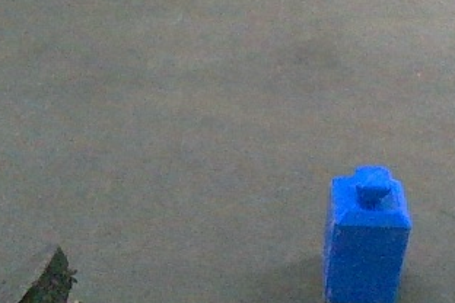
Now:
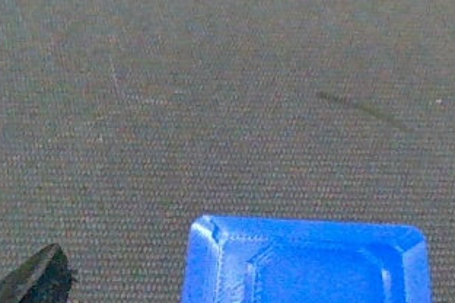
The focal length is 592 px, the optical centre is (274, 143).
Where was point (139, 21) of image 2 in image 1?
[277, 159]
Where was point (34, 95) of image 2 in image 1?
[237, 185]
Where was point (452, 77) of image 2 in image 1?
[425, 179]
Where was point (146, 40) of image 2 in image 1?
[282, 166]
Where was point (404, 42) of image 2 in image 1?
[401, 167]
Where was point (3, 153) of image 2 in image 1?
[230, 204]
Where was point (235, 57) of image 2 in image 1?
[324, 172]
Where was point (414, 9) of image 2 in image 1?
[405, 155]
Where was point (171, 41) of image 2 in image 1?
[294, 166]
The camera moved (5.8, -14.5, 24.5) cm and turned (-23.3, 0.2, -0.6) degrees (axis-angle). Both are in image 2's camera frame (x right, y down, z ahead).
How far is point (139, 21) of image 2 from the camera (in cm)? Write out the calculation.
Match in image 1: (277, 159)
Lens distortion: small
With the camera's turn undone = (277, 159) rotated by (23.3, -0.2, 0.6) degrees = (276, -93)
Shift in x = 276 − 139 = 137 px
Pixels from centre = 276 − 274 = 2 px
Depth = (focal length × move right − pixels from centre × move ahead) / shift = (592 × 5.8 − 2 × 24.5) / 137 = (3433.6 − 49) / 137 = 3384.6 / 137 = 24.7 cm
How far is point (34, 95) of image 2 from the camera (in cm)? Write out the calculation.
Match in image 1: (237, 185)
Lens distortion: small
With the camera's turn undone = (237, 185) rotated by (23.3, -0.2, 0.6) degrees = (234, -64)
Shift in x = 234 − 34 = 200 px
Pixels from centre = 234 − 274 = -40 px
Depth = (focal length × move right − pixels from centre × move ahead) / shift = (592 × 5.8 − (-40) × 24.5) / 200 = (3433.6 − (-980)) / 200 = 4413.6 / 200 = 22.1 cm
